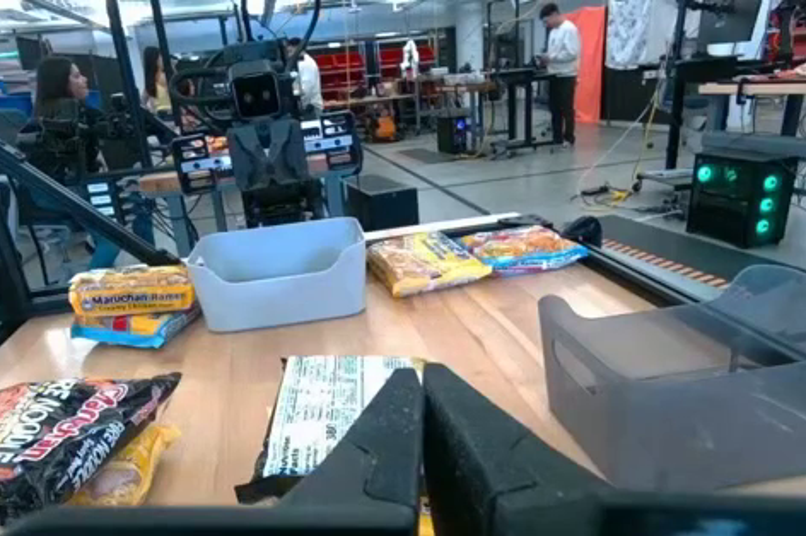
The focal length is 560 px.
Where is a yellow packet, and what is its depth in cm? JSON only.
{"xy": [128, 291], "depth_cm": 58.8}
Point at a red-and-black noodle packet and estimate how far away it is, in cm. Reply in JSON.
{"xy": [7, 460], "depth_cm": 29.7}
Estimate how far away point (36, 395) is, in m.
0.360
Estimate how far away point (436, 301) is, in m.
0.629
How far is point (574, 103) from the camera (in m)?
5.127
